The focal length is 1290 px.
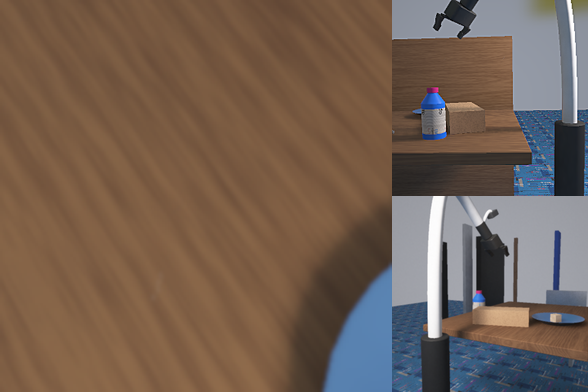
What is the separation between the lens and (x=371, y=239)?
23.44 inches

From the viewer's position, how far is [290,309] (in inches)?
22.50

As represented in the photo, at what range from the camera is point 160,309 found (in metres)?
0.57

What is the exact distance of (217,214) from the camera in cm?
60.8
